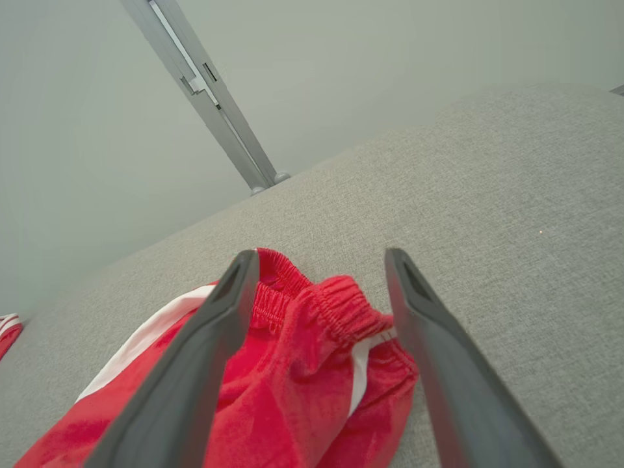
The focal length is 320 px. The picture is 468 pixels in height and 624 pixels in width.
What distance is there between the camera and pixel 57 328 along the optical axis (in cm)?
37.5

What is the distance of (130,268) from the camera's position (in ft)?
1.359

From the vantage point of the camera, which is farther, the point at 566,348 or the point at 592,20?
the point at 592,20

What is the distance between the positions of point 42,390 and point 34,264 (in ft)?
2.038

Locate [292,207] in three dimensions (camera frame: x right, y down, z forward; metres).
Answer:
(-0.021, -0.029, 0.345)

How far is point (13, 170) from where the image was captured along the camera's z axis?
0.621 m

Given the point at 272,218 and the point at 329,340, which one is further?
the point at 272,218

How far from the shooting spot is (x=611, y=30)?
612 mm

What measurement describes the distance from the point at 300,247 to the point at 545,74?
71.1 centimetres

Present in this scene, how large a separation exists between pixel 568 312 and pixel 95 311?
1.417 feet

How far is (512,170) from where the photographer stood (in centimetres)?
24.6

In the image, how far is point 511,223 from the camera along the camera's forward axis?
212 mm

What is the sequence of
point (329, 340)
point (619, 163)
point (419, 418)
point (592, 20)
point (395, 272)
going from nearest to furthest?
point (395, 272) < point (329, 340) < point (419, 418) < point (619, 163) < point (592, 20)

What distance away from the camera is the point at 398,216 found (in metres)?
0.262

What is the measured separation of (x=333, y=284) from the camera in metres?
0.137

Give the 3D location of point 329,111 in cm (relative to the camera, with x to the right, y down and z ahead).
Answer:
(3.7, -25.1, 65.4)

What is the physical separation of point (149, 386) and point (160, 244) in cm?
41.4

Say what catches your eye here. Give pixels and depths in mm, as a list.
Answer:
- elastic waistband [342, 299]: 131 mm
